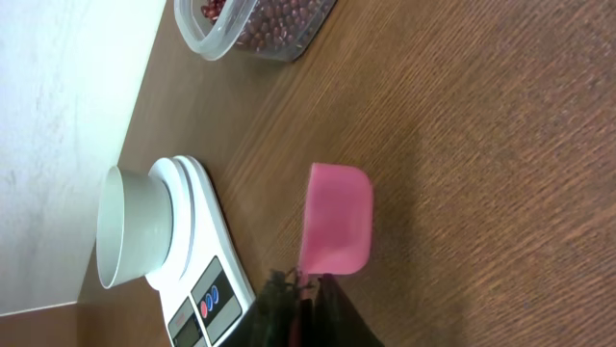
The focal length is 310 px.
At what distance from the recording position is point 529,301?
0.123 meters

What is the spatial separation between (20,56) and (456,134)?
64.7 centimetres

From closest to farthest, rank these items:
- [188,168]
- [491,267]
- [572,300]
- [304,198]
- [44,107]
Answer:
[572,300] < [491,267] < [304,198] < [188,168] < [44,107]

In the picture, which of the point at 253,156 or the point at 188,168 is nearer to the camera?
the point at 253,156

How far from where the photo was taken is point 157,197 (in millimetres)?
300

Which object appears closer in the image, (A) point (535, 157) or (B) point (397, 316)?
(A) point (535, 157)

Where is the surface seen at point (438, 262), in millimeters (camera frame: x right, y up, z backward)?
(65, -44, -151)

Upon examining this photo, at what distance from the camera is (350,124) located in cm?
20.0

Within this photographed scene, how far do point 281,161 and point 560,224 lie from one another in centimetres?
17.8

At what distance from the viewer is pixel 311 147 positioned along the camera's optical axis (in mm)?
225

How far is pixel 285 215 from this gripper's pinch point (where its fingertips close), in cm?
14.6

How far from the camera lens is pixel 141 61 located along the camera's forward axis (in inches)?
22.63

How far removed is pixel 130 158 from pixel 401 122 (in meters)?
0.595

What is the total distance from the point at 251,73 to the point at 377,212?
187mm

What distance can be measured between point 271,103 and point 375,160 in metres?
0.120

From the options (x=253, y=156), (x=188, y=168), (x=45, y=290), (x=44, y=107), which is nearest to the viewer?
(x=253, y=156)

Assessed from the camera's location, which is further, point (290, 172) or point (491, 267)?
point (290, 172)

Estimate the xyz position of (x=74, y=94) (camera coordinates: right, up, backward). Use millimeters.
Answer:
(-420, 142, -564)

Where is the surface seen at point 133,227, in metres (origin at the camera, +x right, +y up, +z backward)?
(-0.149, -0.048, -0.270)

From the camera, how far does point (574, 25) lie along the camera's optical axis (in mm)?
120

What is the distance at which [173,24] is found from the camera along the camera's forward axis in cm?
48.3

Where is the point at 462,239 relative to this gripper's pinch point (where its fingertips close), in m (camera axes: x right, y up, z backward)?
(0.073, 0.004, -0.049)

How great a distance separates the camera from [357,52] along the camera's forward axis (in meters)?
0.200

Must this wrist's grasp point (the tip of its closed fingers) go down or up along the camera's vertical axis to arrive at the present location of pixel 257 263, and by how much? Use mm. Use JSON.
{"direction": "down", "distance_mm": 41}

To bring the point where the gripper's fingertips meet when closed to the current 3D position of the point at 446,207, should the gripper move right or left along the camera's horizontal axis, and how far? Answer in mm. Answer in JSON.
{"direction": "right", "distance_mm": 68}

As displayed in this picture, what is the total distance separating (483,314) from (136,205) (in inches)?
10.65

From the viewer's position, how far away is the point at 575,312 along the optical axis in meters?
0.113
